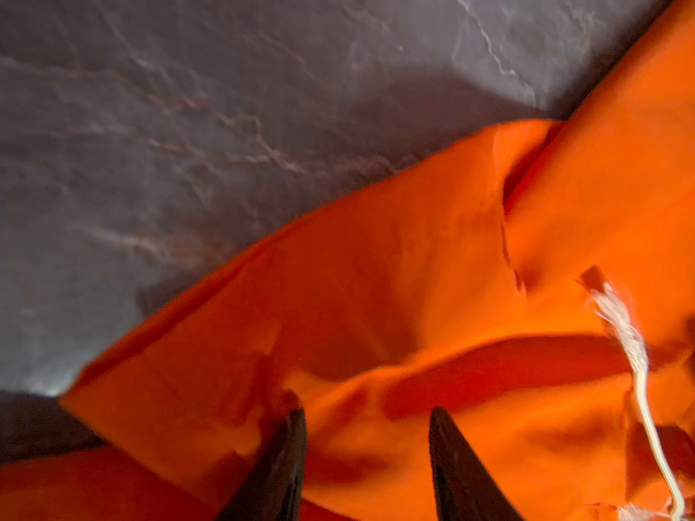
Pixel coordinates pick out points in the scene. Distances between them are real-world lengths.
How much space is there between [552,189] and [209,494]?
0.14 meters

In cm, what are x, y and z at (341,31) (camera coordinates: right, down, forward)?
(-0.1, -6.0, 8.2)

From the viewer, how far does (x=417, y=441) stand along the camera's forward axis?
0.351 feet

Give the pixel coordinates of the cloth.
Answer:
(404, 270)

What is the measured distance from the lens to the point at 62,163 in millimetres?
69

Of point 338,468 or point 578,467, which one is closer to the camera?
point 338,468

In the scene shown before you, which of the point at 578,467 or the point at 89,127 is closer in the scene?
the point at 89,127

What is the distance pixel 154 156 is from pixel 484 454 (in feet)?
0.49

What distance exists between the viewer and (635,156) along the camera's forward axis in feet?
0.34

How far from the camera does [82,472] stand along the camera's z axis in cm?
8.0

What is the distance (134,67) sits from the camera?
2.73 inches

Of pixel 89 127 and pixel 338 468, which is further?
pixel 338 468

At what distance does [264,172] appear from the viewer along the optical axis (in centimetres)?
8.3

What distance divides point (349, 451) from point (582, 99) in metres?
0.16

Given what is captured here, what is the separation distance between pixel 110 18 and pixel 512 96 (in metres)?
0.12

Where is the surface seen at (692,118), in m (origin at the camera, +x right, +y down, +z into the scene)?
(0.147, -0.057, 0.114)

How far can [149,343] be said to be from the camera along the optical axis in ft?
0.26

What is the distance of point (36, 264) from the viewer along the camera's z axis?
2.79 inches
